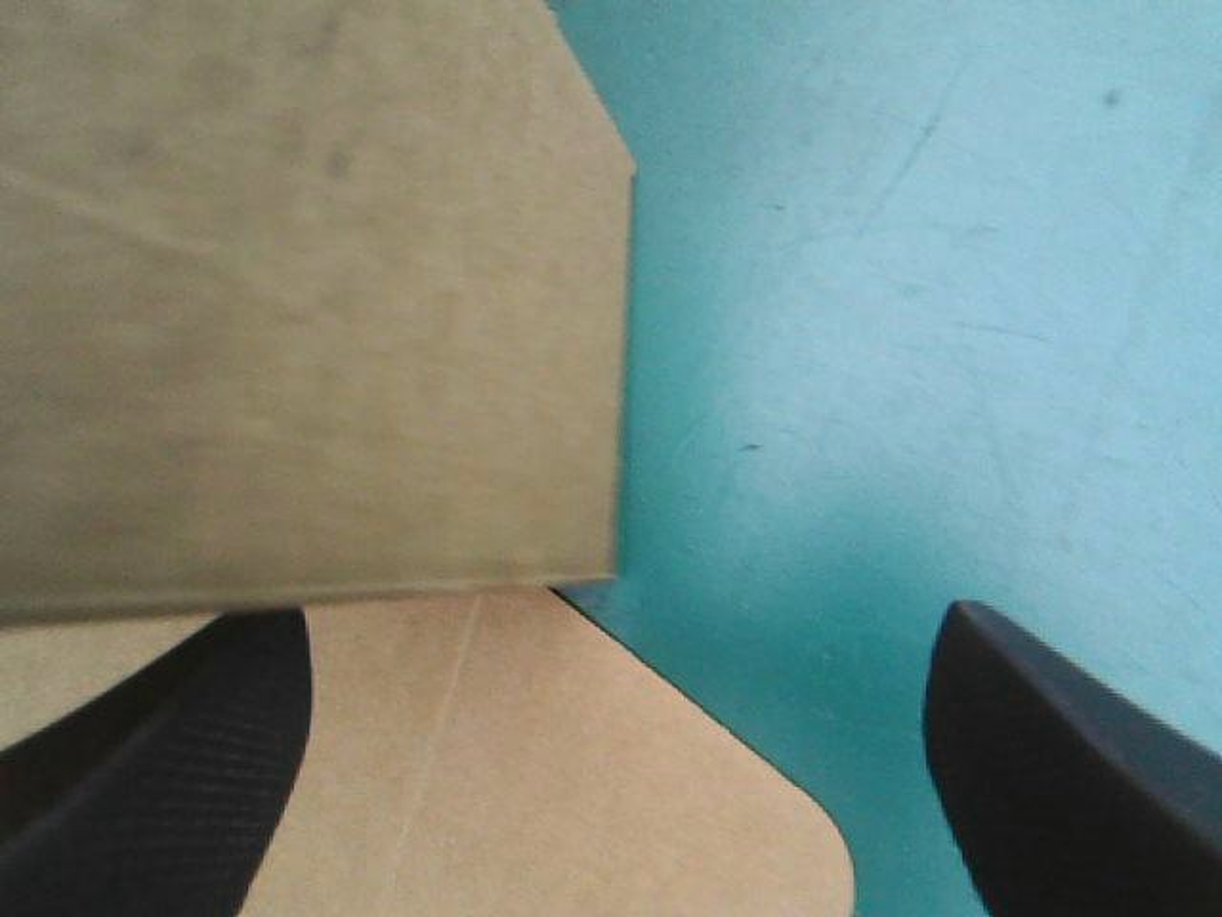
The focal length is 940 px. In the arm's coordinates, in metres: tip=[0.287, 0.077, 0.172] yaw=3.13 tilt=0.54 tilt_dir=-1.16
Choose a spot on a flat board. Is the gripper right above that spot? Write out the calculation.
Flat board: pixel (537, 763)
Spot straight below the gripper: (708, 609)
Gap right in the picture ≈ -0.039 m
Gap up in the picture ≈ -0.035 m
Picture right, in the arm's axes = (cos(yaw), sin(yaw)) = (cos(3.13), sin(3.13)) = (-1.000, 0.012)
Picture up, in the arm's axes = (-sin(yaw), cos(yaw)) = (-0.012, -1.000)
Move = gap right * picture right + gap up * picture up = -0.039 * (-1.000, 0.012) + (-0.035) * (-0.012, -1.000) = (0.039, 0.035) m
Target = tip + move = (0.287, 0.077) + (0.039, 0.035) = (0.326, 0.112) m
Length of the move = sqrt(0.039^2 + 0.035^2) = 0.052 m
Lined up (within 0.02 m)? 0.052 >= 0.02, so no
